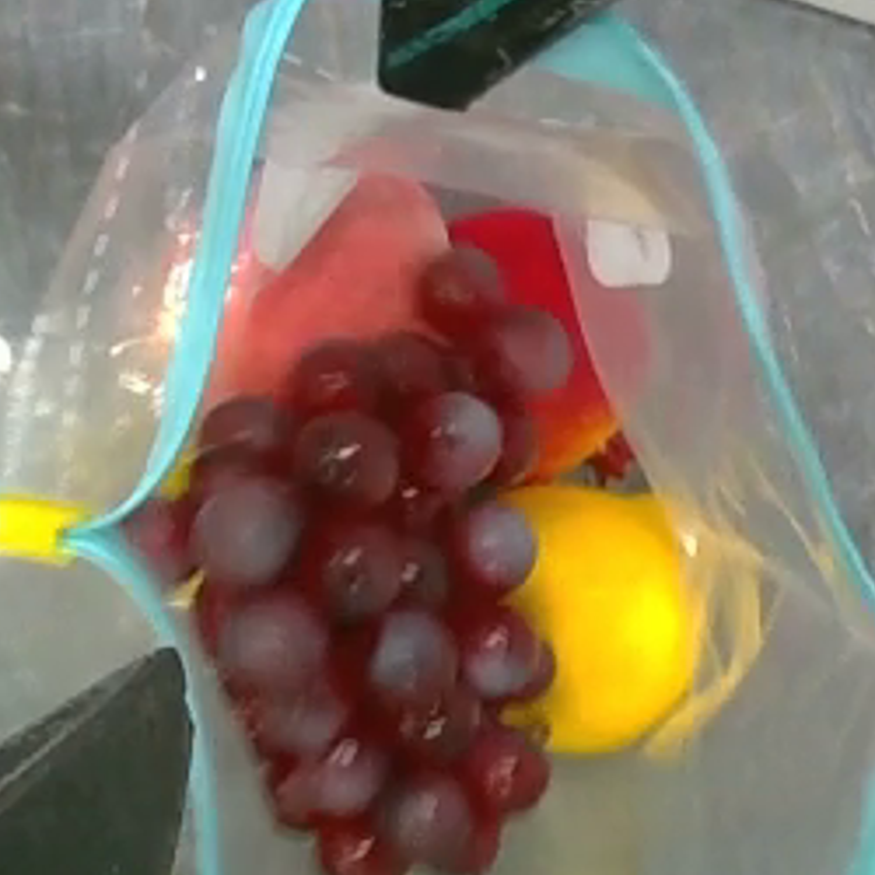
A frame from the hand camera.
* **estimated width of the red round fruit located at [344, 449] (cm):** 2
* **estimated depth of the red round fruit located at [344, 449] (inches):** 10
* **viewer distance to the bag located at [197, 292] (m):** 0.20
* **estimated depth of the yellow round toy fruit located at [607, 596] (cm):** 35
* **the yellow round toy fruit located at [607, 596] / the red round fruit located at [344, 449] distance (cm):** 10
